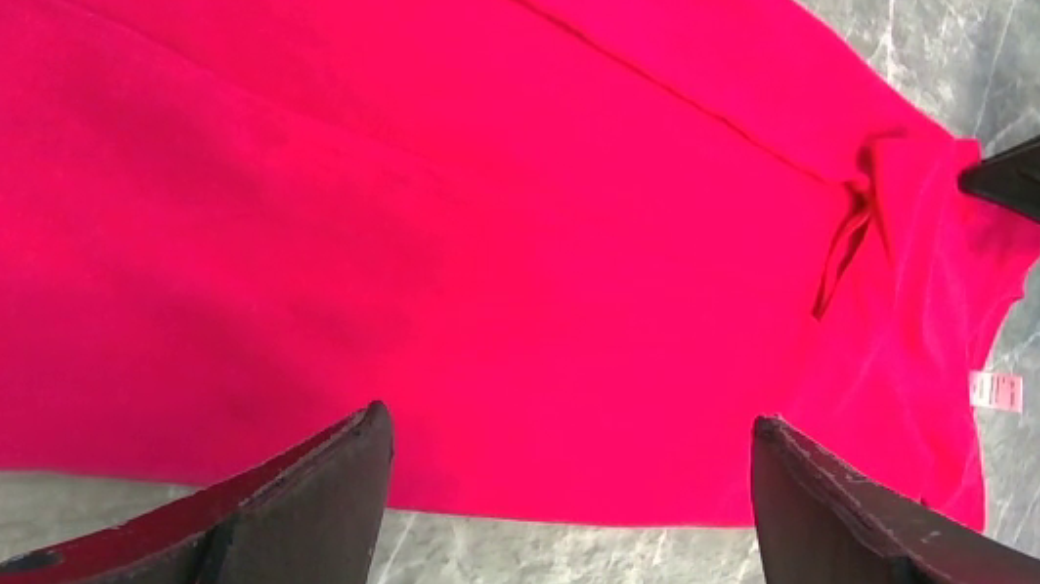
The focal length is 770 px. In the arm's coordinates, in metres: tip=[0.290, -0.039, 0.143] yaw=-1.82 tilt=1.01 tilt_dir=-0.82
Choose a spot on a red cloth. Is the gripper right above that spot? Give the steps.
Red cloth: at (470, 147)
Going straight down, the gripper lands at: (323, 363)
Offset right in the picture ≈ 0.054 m
Offset up in the picture ≈ 0.073 m
Picture right, in the arm's axes = (cos(yaw), sin(yaw)) = (cos(-1.82), sin(-1.82)) = (-0.247, -0.969)
Picture up, in the arm's axes = (-sin(yaw), cos(yaw)) = (0.969, -0.247)
Move = offset right × picture right + offset up × picture up = 0.054 × (-0.247, -0.969) + 0.073 × (0.969, -0.247) = (0.057, -0.070) m
New position = tip + move = (0.290, -0.039) + (0.057, -0.070) = (0.347, -0.109) m
Distance to move = √(0.057² + (-0.070)²) = 0.090 m
Lined up (within 0.02 m)? 0.090 ≥ 0.02, so no
